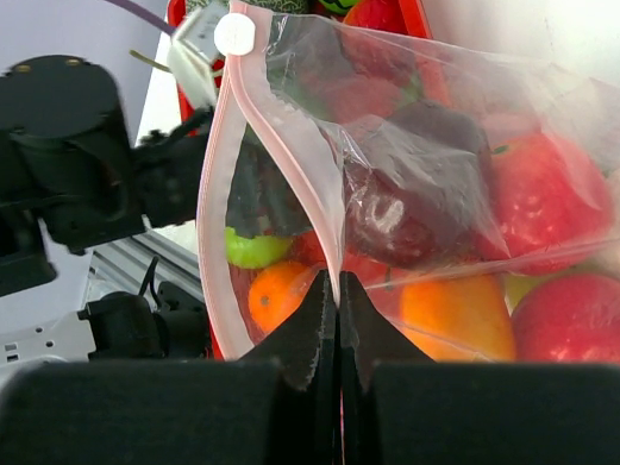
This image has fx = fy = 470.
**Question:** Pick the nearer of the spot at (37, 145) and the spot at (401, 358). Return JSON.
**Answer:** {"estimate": "spot at (401, 358)"}

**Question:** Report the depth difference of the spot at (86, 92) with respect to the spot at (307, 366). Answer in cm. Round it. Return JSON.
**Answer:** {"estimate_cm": 16}

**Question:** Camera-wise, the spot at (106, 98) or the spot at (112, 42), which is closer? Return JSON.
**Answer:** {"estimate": "spot at (106, 98)"}

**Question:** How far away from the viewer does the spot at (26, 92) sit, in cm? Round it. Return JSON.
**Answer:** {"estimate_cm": 23}

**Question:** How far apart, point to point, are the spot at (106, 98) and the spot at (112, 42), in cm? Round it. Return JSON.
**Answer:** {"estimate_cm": 56}

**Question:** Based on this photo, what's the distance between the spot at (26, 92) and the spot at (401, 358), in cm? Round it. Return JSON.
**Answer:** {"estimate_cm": 23}

